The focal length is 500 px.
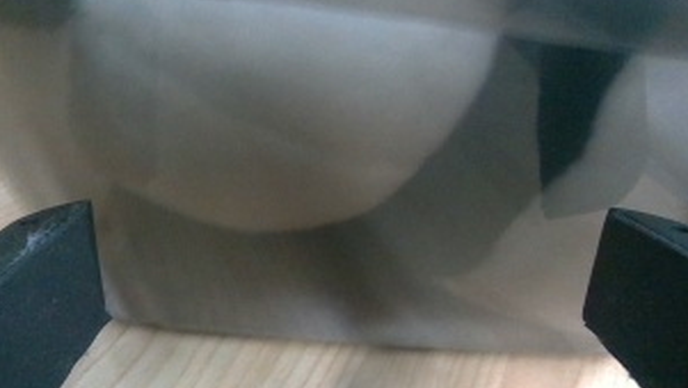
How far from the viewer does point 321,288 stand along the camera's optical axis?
13.5 centimetres

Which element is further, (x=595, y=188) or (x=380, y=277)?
(x=380, y=277)

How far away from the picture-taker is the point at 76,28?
7.6 cm

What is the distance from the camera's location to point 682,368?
77mm

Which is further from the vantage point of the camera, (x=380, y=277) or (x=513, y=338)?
(x=513, y=338)

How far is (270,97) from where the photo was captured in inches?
3.58

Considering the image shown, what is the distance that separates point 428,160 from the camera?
0.104m

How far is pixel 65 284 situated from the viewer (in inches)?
2.91

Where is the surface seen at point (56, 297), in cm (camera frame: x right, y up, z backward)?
(-4.4, -1.6, -7.2)

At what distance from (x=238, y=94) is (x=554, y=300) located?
9.5 centimetres

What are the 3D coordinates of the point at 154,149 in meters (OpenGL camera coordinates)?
(-0.039, 0.009, -0.099)

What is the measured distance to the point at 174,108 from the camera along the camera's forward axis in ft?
0.301

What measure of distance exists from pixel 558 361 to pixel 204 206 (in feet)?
0.430

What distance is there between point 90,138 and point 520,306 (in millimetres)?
113

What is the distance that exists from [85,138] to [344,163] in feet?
0.174

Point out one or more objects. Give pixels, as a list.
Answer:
- clear box [270, 103]

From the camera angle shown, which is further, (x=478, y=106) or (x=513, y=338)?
(x=513, y=338)

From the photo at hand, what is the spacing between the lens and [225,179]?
10.5cm
